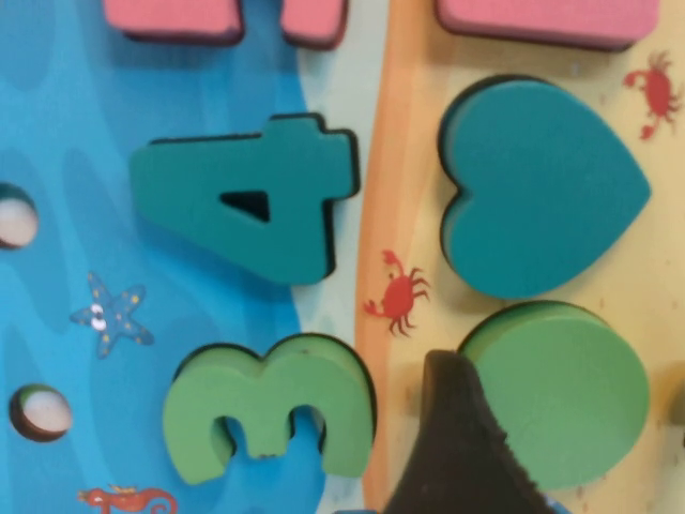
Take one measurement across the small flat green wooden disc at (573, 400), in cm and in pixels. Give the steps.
Real size ≈ 3.4 cm
Opposite edges: (520, 304), (610, 467)
Size in the image = √((610 − 520)² + (467 − 304)²) = 186 px
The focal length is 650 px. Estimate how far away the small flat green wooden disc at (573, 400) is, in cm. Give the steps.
Depth = focal length × real size / size in the image = 650 × 3.4 / 186 = 11.9 cm
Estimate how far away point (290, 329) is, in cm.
12.1
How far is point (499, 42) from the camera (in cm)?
11.1
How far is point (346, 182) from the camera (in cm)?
10.9
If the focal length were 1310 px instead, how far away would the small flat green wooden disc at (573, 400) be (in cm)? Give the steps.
Depth = focal length × real size / size in the image = 1310 × 3.4 / 186 = 23.9 cm
